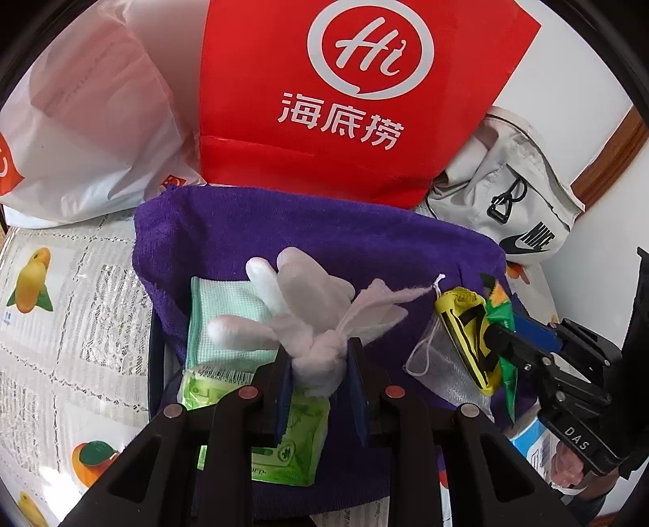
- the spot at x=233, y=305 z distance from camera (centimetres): 15
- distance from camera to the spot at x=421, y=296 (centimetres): 22
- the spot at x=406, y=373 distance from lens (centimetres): 18
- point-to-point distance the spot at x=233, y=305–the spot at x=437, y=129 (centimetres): 21
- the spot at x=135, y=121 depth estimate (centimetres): 11
